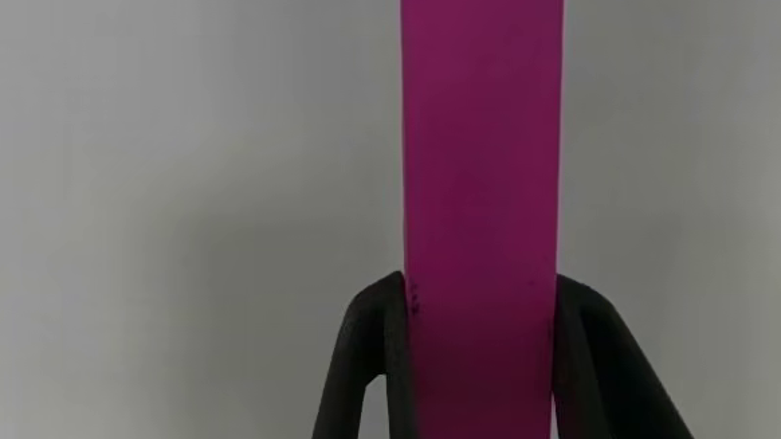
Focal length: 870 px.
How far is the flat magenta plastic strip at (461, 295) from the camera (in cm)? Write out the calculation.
Physical span ≈ 2.0 cm
Opposite edges: (407, 295), (554, 295)
Span in pixels = 554 - 407 = 147 px
Depth = focal length × physical span / span in pixels = 870 × 2.0 / 147 = 11.8 cm
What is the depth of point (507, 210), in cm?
11.6
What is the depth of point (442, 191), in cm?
11.6
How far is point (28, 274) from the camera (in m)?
0.160
